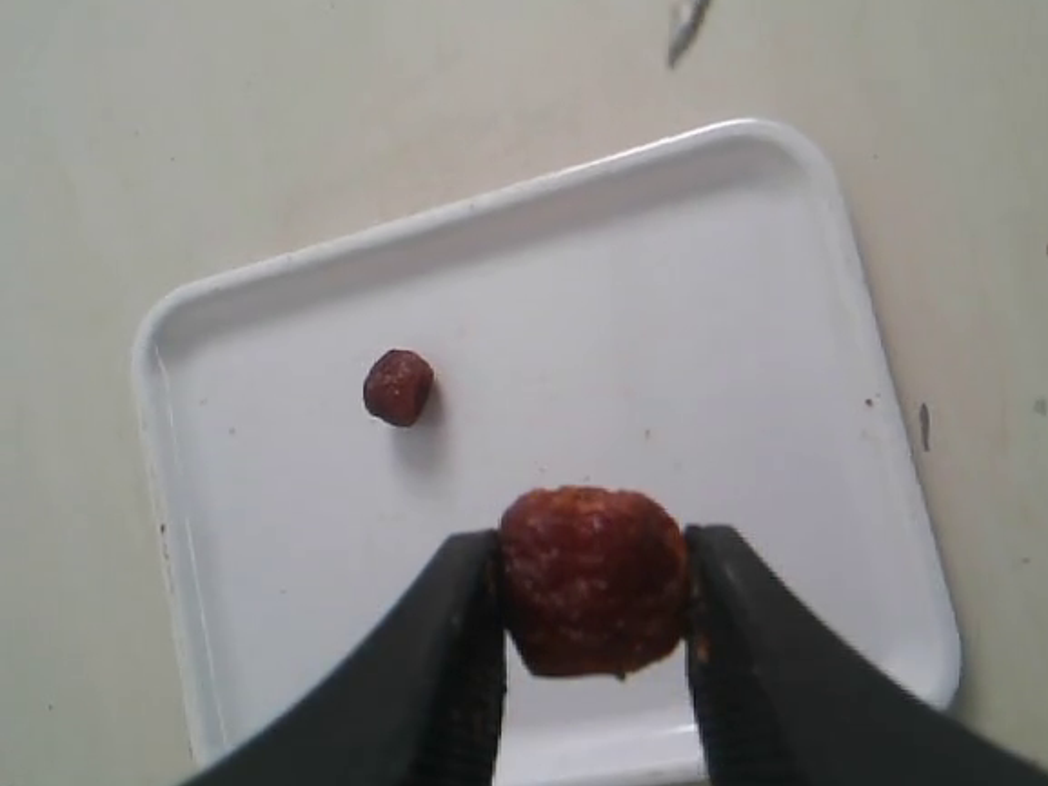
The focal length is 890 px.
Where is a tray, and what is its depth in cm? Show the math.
Pixel: (643, 316)
Edges: (158, 521), (897, 404)
Apparent size = sqrt((897 - 158)**2 + (521 - 404)**2) = 748 px
Real size ~ 26.7 cm
Distance = focal length * real size / apparent size = 890 * 26.7 / 748 = 31.8 cm
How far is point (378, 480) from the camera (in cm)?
31.8
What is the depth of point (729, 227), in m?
0.290
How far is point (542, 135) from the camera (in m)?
0.310
